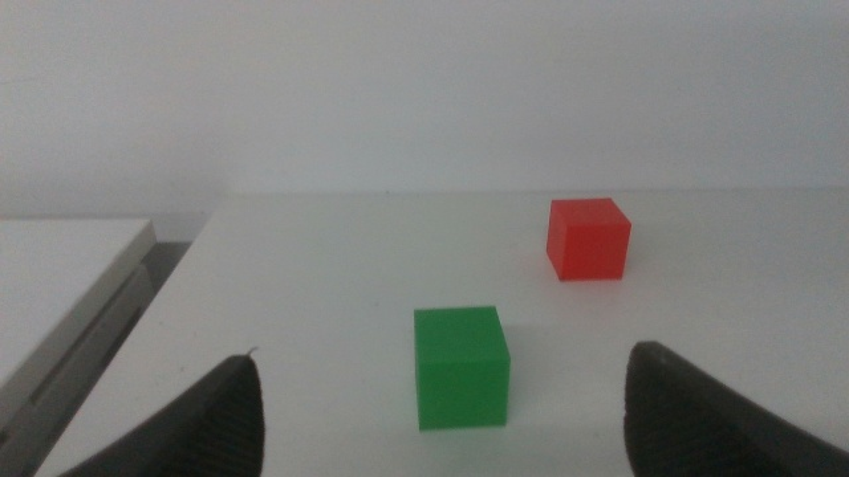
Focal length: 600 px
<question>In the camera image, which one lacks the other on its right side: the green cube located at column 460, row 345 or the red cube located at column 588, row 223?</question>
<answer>the red cube</answer>
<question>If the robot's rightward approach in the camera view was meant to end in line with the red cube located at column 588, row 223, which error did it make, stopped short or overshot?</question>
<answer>stopped short</answer>
